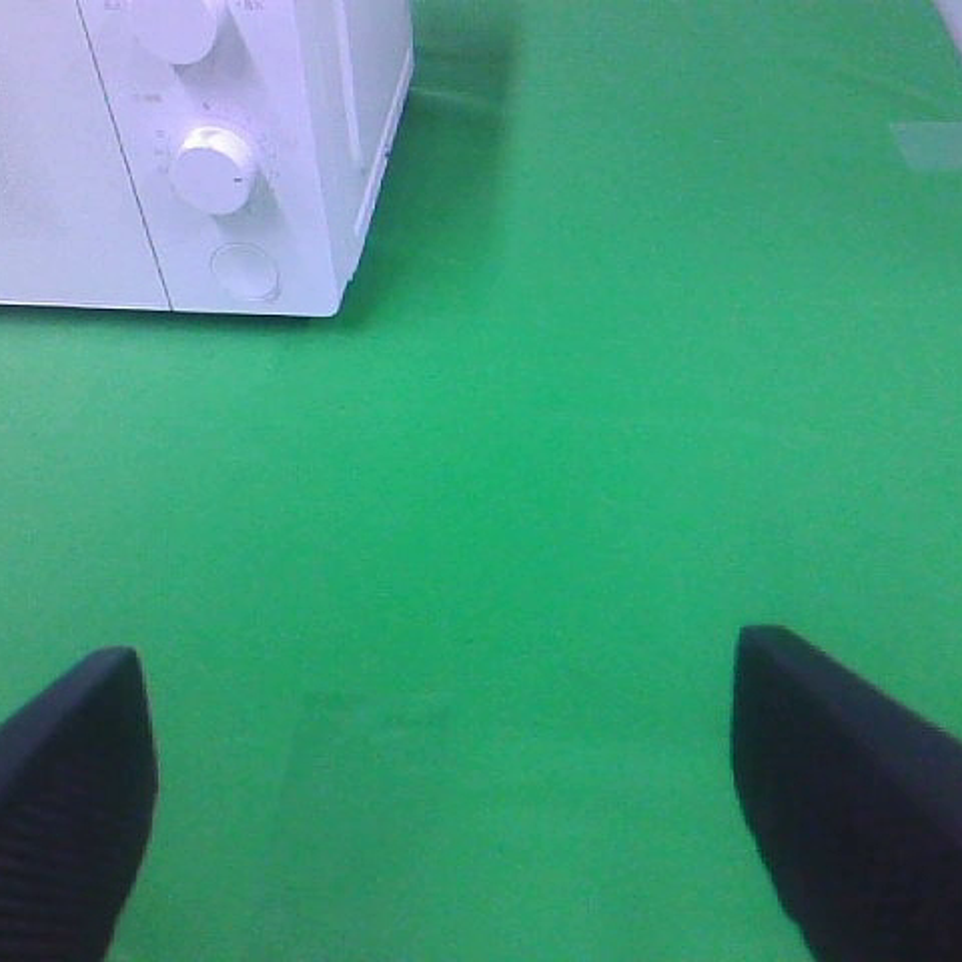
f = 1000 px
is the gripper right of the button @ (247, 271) Yep.
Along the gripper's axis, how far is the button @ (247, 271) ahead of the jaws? 16.1 in.
